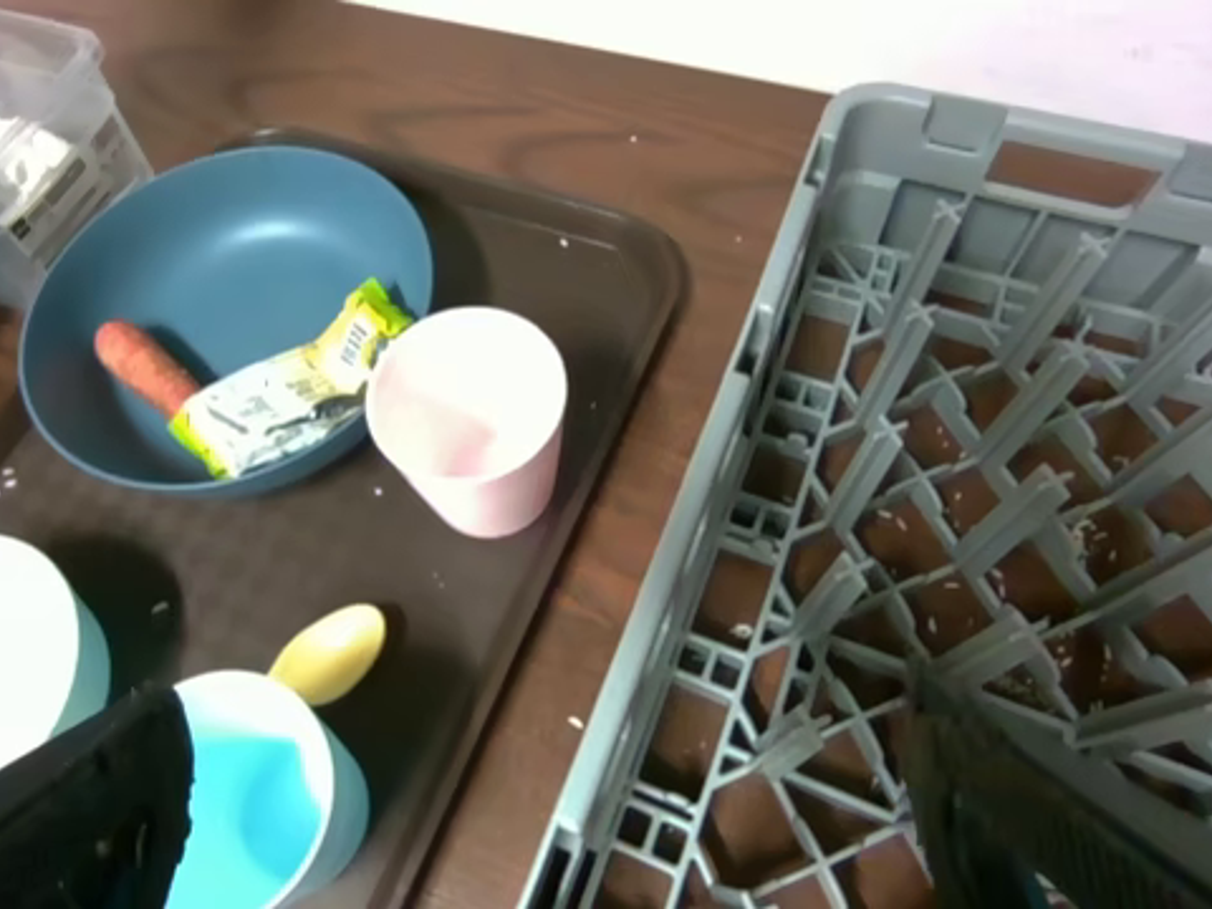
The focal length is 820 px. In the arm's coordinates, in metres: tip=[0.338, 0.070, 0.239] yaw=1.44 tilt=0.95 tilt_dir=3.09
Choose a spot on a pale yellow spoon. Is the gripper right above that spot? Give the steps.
Pale yellow spoon: pixel (326, 657)
Spot straight below the gripper: (587, 849)
Offset right in the image: about -0.109 m
Offset up in the image: about 0.076 m
Image right, in the arm's axes = (cos(yaw), sin(yaw)) = (cos(1.44), sin(1.44)) = (0.130, 0.991)
Image up, in the arm's axes = (-sin(yaw), cos(yaw)) = (-0.991, 0.130)
Move = offset right * image right + offset up * image up = -0.109 * (0.130, 0.991) + 0.076 * (-0.991, 0.130) = (-0.089, -0.098) m
Goal = tip + move = (0.338, 0.070) + (-0.089, -0.098) = (0.249, -0.028) m
Distance to move = sqrt((-0.089)^2 + (-0.098)^2) = 0.132 m
Lined up (within 0.02 m)? 0.132 >= 0.02, so no
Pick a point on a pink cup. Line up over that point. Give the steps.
Pink cup: pixel (468, 382)
Spot straight below the gripper: (587, 849)
Offset right in the image: about -0.047 m
Offset up in the image: about 0.178 m
Image right, in the arm's axes = (cos(yaw), sin(yaw)) = (cos(1.44), sin(1.44)) = (0.130, 0.991)
Image up, in the arm's axes = (-sin(yaw), cos(yaw)) = (-0.991, 0.130)
Move = offset right * image right + offset up * image up = -0.047 * (0.130, 0.991) + 0.178 * (-0.991, 0.130) = (-0.183, -0.023) m
Goal = tip + move = (0.338, 0.070) + (-0.183, -0.023) = (0.155, 0.047) m
Distance to move = sqrt((-0.183)^2 + (-0.023)^2) = 0.184 m
Lined up already (within 0.02 m)? 0.184 >= 0.02, so no
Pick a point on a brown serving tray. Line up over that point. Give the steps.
Brown serving tray: pixel (253, 564)
Spot straight below the gripper: (587, 849)
Offset right in the image: about -0.153 m
Offset up in the image: about 0.123 m
Image right, in the arm's axes = (cos(yaw), sin(yaw)) = (cos(1.44), sin(1.44)) = (0.130, 0.991)
Image up, in the arm's axes = (-sin(yaw), cos(yaw)) = (-0.991, 0.130)
Move = offset right * image right + offset up * image up = -0.153 * (0.130, 0.991) + 0.123 * (-0.991, 0.130) = (-0.142, -0.136) m
Goal = tip + move = (0.338, 0.070) + (-0.142, -0.136) = (0.196, -0.066) m
Distance to move = sqrt((-0.142)^2 + (-0.136)^2) = 0.197 m
Lined up already (within 0.02 m)? 0.197 >= 0.02, so no
